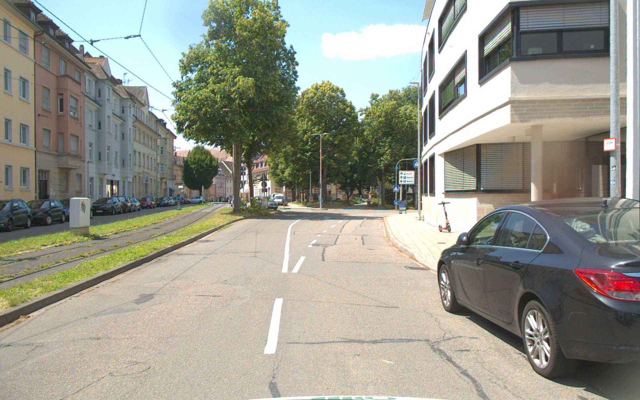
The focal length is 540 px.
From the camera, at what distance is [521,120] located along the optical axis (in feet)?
47.8

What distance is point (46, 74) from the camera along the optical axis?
140ft

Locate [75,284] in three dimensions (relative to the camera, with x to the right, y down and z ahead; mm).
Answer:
(-4354, 1464, 9399)

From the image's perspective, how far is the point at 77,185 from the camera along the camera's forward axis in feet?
167

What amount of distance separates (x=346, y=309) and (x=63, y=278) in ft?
18.3

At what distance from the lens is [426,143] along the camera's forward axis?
3262 centimetres

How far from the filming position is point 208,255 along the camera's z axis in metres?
15.3

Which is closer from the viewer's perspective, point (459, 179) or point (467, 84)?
point (467, 84)

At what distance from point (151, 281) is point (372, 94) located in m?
70.0

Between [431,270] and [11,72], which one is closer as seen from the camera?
[431,270]

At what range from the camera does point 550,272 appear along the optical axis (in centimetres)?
473

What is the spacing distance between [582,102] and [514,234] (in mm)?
10142

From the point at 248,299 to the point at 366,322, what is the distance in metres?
2.27

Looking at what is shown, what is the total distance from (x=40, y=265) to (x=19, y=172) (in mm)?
28816

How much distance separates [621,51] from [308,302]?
21.6 feet

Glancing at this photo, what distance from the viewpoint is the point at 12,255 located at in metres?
14.8

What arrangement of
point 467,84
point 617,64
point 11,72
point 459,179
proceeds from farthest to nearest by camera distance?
point 11,72, point 459,179, point 467,84, point 617,64

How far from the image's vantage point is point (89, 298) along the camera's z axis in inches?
342

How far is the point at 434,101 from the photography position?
27252 millimetres

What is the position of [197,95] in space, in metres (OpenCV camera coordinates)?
(-9.19, -6.94, 38.83)

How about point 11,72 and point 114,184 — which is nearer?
point 11,72

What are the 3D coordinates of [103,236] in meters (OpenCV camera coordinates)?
(-9.23, 1.59, 22.39)

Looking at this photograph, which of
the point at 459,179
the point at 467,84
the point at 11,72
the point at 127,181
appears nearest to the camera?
the point at 467,84
